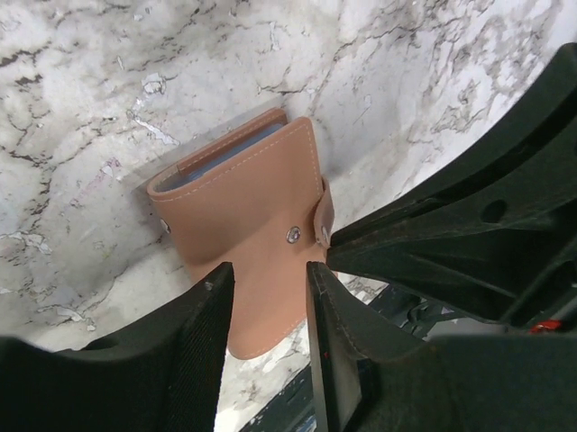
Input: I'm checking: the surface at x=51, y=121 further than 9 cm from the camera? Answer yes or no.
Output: Yes.
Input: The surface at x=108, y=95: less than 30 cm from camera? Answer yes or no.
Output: Yes.
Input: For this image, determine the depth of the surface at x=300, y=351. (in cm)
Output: 26.7 cm.
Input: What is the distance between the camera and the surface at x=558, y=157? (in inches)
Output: 4.4 in.
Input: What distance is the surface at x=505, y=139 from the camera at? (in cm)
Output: 13.7 cm.
